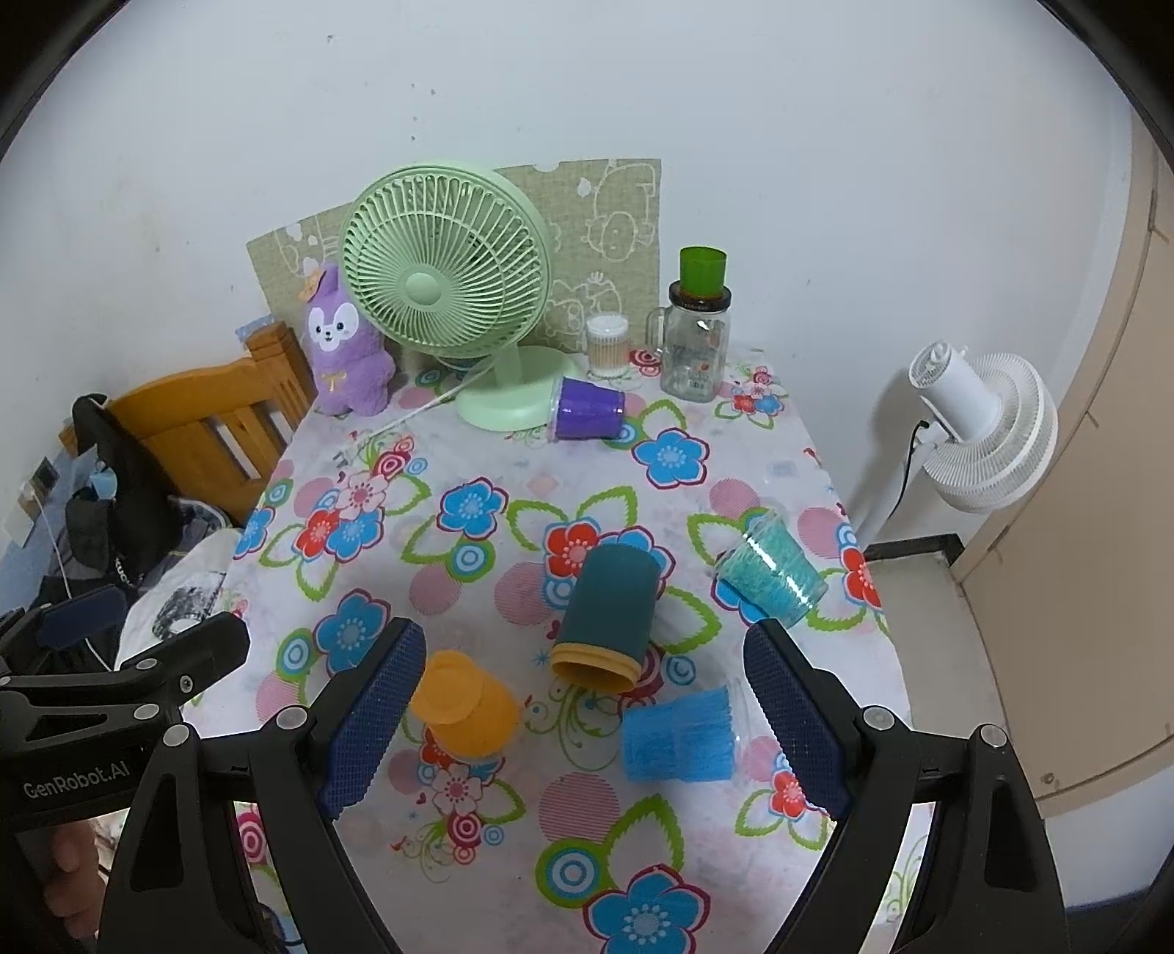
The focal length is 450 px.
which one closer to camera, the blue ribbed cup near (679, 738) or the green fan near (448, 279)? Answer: The blue ribbed cup
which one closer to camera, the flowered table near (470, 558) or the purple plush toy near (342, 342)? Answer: The flowered table
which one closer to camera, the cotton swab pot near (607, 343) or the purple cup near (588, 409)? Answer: The purple cup
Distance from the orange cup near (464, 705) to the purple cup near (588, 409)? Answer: 32.4 centimetres
